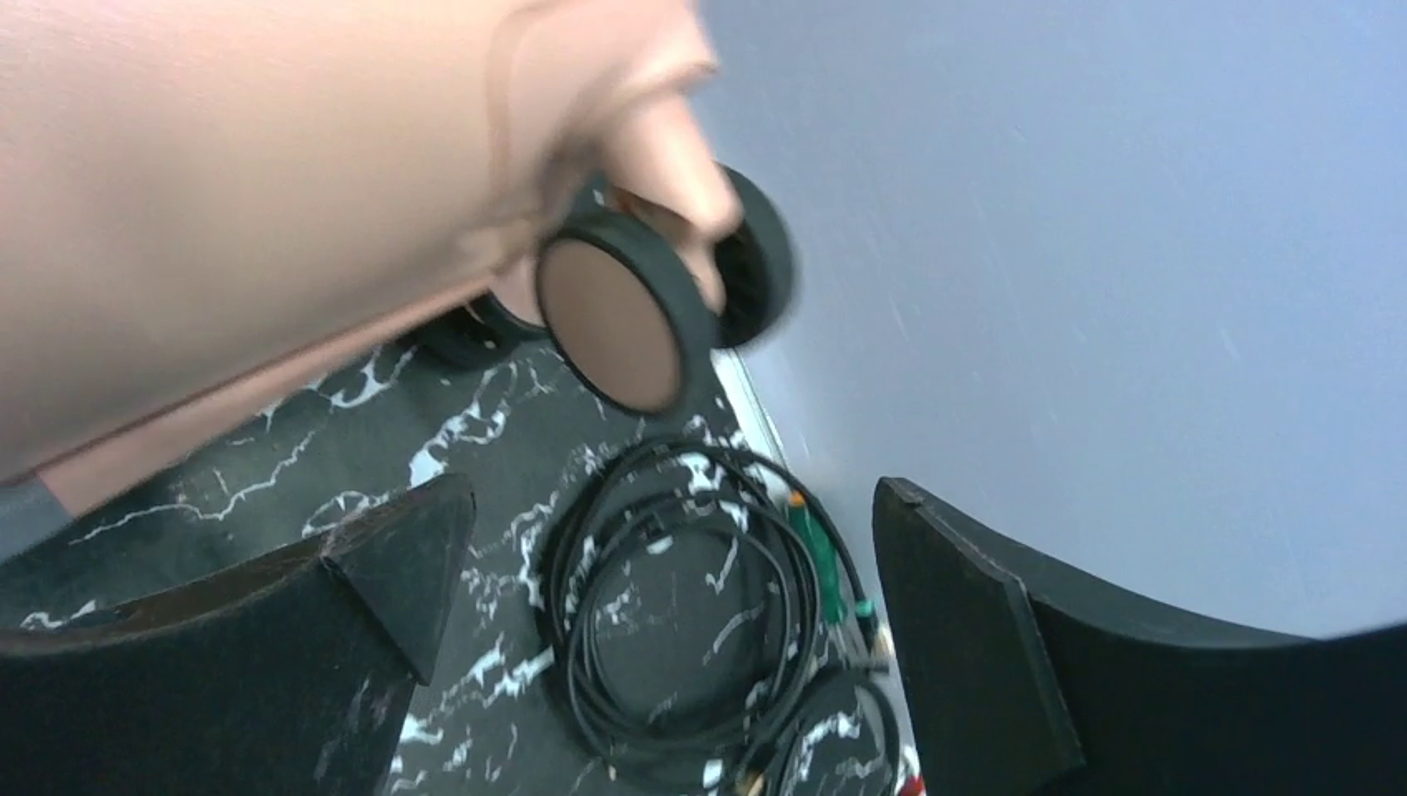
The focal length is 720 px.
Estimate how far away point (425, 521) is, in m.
0.123
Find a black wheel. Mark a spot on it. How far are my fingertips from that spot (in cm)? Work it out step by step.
Where the fingertips would meet: pixel (666, 490), depth ≈ 14.9 cm
Black wheel: pixel (632, 324), depth ≈ 17.0 cm
Ahead = object depth - fingertip depth = 17.0 - 14.9 = 2.1 cm
Right of the fingertips ≈ -0.9 cm
Down from the fingertips ≈ -3.7 cm
Distance = sqrt(ahead^2 + right^2 + down^2) = sqrt(2.1^2 + (-0.9)^2 + (-3.7)^2) = 4.3 cm
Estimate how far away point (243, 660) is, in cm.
7.5
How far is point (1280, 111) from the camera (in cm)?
23.4
